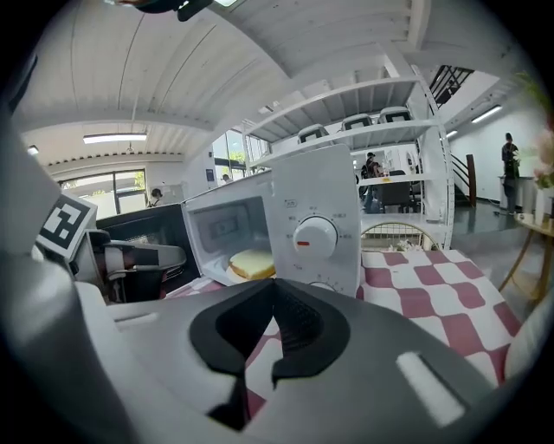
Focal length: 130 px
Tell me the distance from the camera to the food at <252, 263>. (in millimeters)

Roughly 254 mm.

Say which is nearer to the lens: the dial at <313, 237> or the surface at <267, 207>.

The dial at <313, 237>.

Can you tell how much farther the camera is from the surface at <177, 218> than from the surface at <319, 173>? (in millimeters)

Roughly 216 mm.

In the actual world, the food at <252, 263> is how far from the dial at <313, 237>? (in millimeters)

Roughly 187 mm.

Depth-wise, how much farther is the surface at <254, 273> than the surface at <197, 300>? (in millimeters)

Roughly 155 mm.

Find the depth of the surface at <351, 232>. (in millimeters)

Roughly 102 mm.

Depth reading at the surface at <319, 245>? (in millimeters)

Roughly 104 mm.

